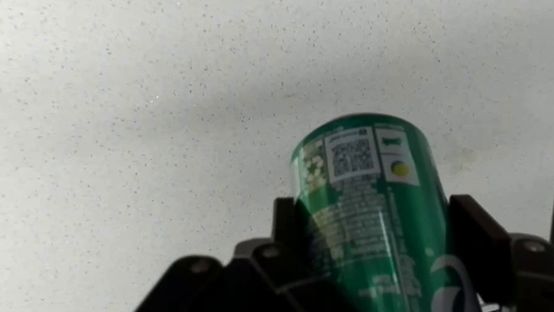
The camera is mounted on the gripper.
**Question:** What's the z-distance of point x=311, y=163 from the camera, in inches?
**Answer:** About 6.4in from the camera.

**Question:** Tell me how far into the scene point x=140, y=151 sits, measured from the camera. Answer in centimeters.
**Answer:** Around 52.0cm.

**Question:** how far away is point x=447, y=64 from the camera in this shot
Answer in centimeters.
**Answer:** It's roughly 56.2cm from the lens.

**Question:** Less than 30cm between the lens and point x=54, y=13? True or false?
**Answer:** False

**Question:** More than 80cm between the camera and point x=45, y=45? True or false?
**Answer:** False

